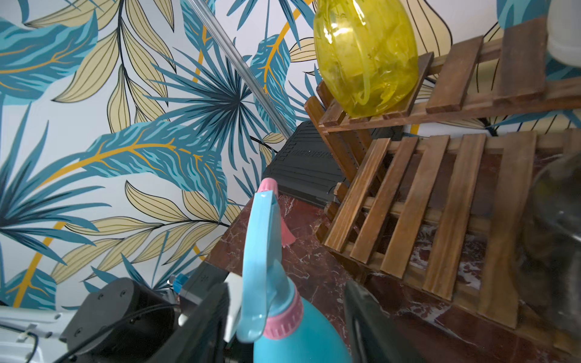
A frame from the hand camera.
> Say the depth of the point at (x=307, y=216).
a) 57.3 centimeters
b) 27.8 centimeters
a
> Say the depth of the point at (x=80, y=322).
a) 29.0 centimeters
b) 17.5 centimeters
b
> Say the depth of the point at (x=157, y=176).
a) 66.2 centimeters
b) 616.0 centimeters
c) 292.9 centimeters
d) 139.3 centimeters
a
